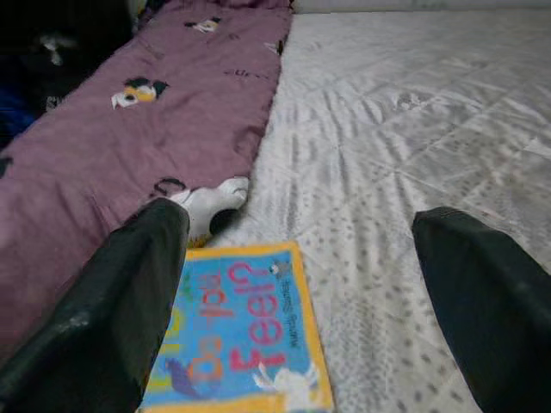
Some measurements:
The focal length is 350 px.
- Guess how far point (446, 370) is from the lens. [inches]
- About 10.9 in
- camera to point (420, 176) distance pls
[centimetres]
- About 47.7 cm
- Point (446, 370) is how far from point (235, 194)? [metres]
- About 0.269 m
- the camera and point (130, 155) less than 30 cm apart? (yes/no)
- No
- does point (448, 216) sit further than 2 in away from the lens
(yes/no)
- Yes
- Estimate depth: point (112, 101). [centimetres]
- About 67.4 cm
